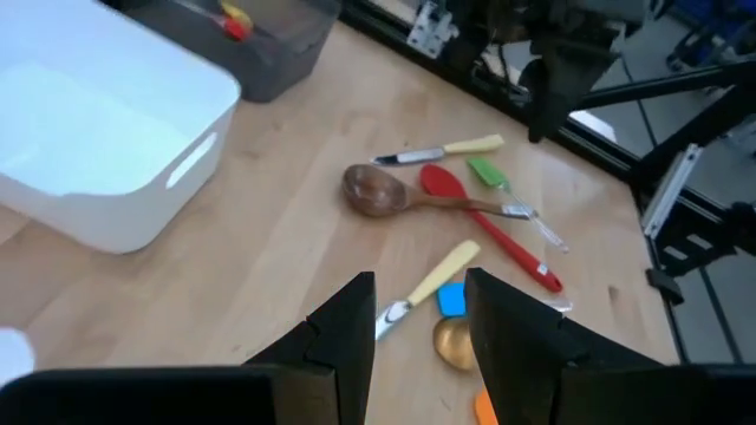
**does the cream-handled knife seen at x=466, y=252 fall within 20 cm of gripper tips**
no

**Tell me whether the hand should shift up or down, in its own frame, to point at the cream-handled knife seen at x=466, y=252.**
down

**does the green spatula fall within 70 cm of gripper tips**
yes

